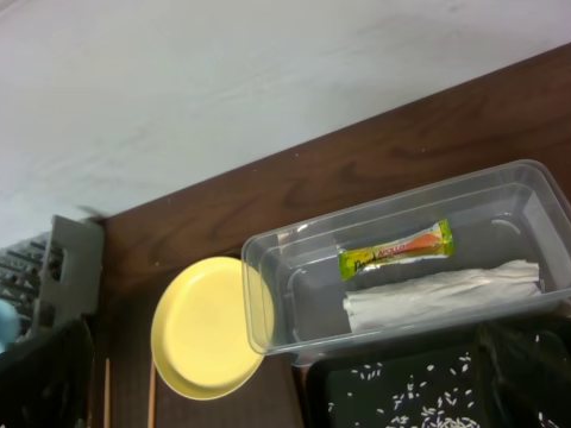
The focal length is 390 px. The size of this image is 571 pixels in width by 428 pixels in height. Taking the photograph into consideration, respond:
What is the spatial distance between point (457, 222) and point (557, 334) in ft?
0.480

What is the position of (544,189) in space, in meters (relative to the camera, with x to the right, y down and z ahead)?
(0.245, -0.023, 0.367)

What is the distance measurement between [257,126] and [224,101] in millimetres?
69

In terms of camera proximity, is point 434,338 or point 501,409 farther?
point 434,338

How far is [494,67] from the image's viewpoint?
0.535 metres

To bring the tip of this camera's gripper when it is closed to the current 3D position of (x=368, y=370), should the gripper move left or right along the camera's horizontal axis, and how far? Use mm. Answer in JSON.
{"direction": "right", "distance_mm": 95}

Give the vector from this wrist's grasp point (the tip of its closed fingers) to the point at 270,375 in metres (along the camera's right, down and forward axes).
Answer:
(-0.016, 0.164, 0.380)

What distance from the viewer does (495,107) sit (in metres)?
0.517

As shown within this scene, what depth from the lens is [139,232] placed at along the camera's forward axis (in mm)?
662

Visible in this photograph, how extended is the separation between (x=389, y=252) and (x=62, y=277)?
48.5 centimetres

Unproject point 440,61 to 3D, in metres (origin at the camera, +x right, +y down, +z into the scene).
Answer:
(0.206, -0.203, 0.512)

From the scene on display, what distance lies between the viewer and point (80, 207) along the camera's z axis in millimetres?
667

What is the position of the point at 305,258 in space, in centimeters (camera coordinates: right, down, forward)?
(2.5, 5.8, 50.2)

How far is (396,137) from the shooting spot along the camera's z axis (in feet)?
1.816

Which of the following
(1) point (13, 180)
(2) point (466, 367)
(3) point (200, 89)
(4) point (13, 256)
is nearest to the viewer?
(2) point (466, 367)

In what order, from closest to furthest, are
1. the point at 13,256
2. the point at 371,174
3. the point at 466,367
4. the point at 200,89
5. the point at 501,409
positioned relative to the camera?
1. the point at 501,409
2. the point at 466,367
3. the point at 200,89
4. the point at 371,174
5. the point at 13,256

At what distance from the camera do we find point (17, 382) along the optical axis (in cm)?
7.1

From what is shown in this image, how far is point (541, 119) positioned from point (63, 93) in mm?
598

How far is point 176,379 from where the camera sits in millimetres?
512

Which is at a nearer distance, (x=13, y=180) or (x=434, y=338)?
(x=434, y=338)

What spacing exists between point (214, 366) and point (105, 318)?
0.224 meters

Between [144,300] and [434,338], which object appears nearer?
[434,338]

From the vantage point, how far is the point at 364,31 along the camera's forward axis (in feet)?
1.502

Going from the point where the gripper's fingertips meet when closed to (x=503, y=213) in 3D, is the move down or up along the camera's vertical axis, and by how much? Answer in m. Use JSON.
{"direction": "up", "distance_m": 0.035}

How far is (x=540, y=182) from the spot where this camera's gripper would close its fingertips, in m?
0.372

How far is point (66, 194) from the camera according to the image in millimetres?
630

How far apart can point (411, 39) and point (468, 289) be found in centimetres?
30.6
